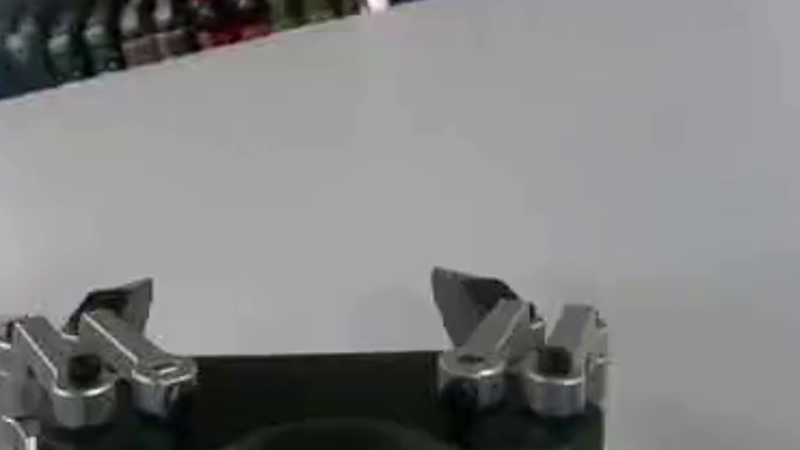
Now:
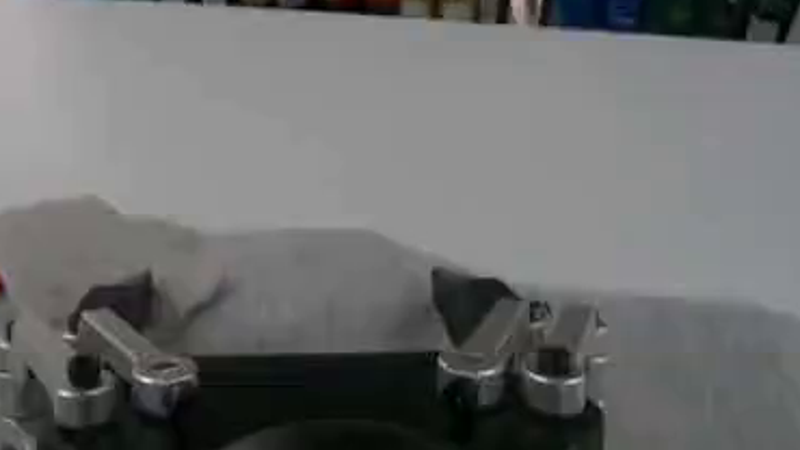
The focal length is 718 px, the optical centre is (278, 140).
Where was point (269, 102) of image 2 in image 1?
[149, 129]
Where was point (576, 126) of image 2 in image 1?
[372, 75]
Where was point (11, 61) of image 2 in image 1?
out of view
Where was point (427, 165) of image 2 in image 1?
[269, 133]
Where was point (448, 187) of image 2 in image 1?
[286, 142]
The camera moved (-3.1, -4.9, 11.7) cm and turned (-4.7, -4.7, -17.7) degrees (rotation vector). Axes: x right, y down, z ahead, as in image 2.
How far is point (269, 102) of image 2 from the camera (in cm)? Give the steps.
Match in image 1: (149, 129)
Lens distortion: small
Without the rotation = (149, 129) rotated by (4.7, 4.7, 17.7) degrees = (226, 42)
Shift in y = 42 − 102 = -60 px
Pixels from centre = 42 − 140 = -98 px
Depth = (focal length × move down − pixels from centre × move ahead) / shift = (718 × (-4.9) − (-98) × 11.7) / (-60) = (-3518.2 − (-1146.6)) / (-60) = -2371.6 / (-60) = 39.5 cm
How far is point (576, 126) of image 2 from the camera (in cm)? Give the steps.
Match in image 1: (372, 75)
Lens distortion: small
Without the rotation = (372, 75) rotated by (4.7, 4.7, 17.7) degrees = (458, 56)
Shift in x = 458 − 576 = -118 px
Pixels from centre = 458 − 278 = 180 px
Depth = (focal length × move right − pixels from centre × move ahead) / shift = (718 × (-3.1) − 180 × 11.7) / (-118) = (-2225.8 − 2106) / (-118) = -4331.8 / (-118) = 36.7 cm
